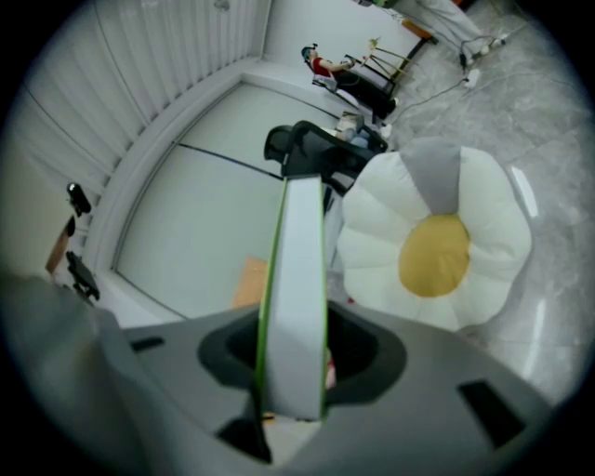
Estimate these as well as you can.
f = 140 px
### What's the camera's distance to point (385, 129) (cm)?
101.7 centimeters

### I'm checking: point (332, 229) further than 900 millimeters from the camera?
yes

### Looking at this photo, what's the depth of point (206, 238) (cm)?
114.8 centimeters

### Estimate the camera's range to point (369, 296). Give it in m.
0.566 meters

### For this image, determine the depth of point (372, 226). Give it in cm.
62.3 centimeters

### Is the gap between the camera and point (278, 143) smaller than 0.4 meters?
no

